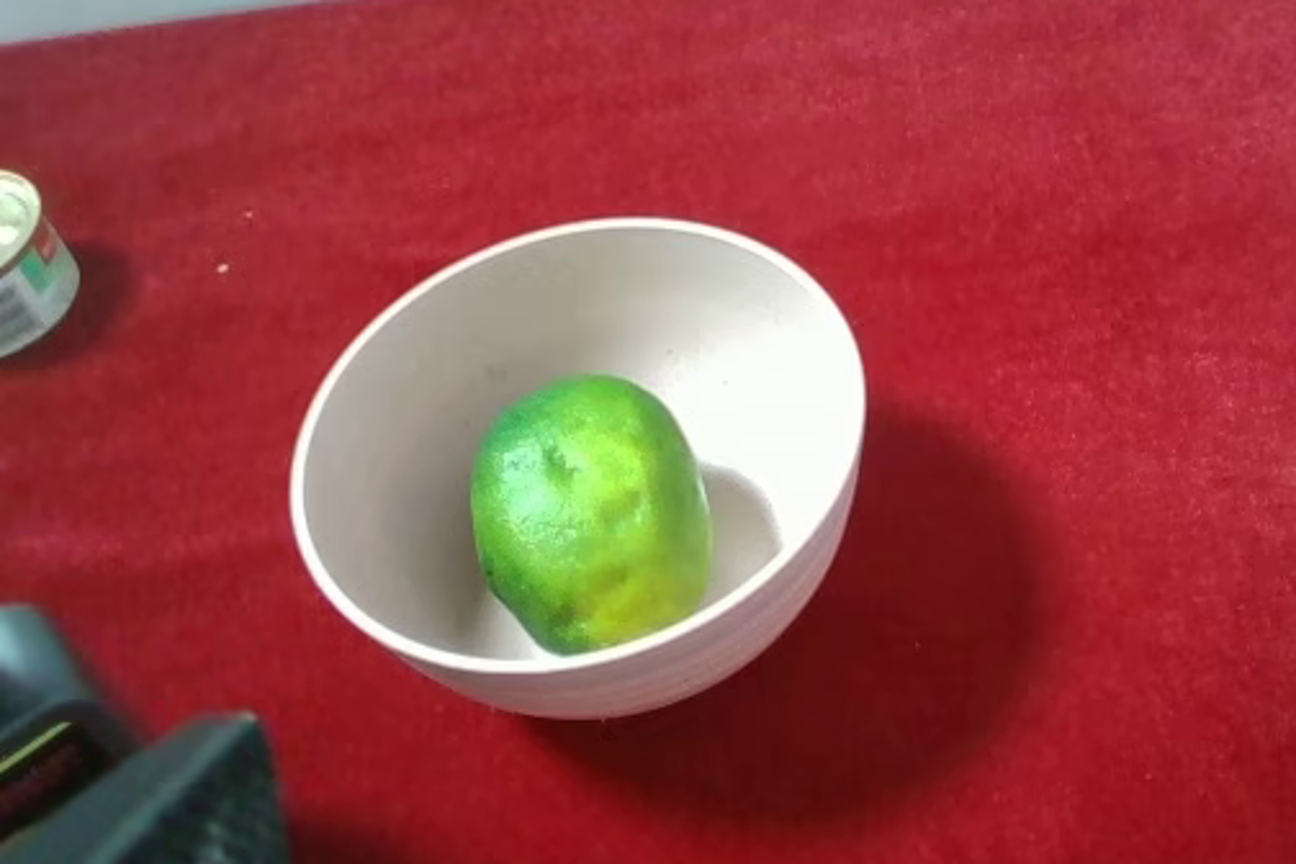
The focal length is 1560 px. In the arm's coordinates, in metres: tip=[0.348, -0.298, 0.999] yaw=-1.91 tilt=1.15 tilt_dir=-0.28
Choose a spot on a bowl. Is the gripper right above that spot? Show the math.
Bowl: pixel (772, 309)
Going straight down, the gripper lands: below the image
Offset right in the image ≈ -0.034 m
Offset up in the image ≈ 0.264 m
Image right, in the arm's axes = (cos(yaw), sin(yaw)) = (cos(-1.91), sin(-1.91)) = (-0.333, -0.943)
Image up, in the arm's axes = (-sin(yaw), cos(yaw)) = (0.943, -0.333)
Move = offset right × image right + offset up × image up = -0.034 × (-0.333, -0.943) + 0.264 × (0.943, -0.333) = (0.260, -0.056) m
Goal = tip + move = (0.348, -0.298) + (0.260, -0.056) = (0.608, -0.354) m
Length of the move = √(0.260² + (-0.056)²) = 0.266 m
Lined up (within 0.02 m)? 0.266 ≥ 0.02, so no
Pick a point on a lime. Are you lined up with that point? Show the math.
Lime: pixel (590, 513)
Going straight down, the gripper lands: below the image
Offset right in the image ≈ -0.081 m
Offset up in the image ≈ 0.196 m
Image right, in the arm's axes = (cos(yaw), sin(yaw)) = (cos(-1.91), sin(-1.91)) = (-0.333, -0.943)
Image up, in the arm's axes = (-sin(yaw), cos(yaw)) = (0.943, -0.333)
Move = offset right × image right + offset up × image up = -0.081 × (-0.333, -0.943) + 0.196 × (0.943, -0.333) = (0.212, 0.011) m
Goal = tip + move = (0.348, -0.298) + (0.212, 0.011) = (0.560, -0.287) m
Length of the move = √(0.212² + 0.011²) = 0.212 m
Lined up (within 0.02 m)? 0.212 ≥ 0.02, so no
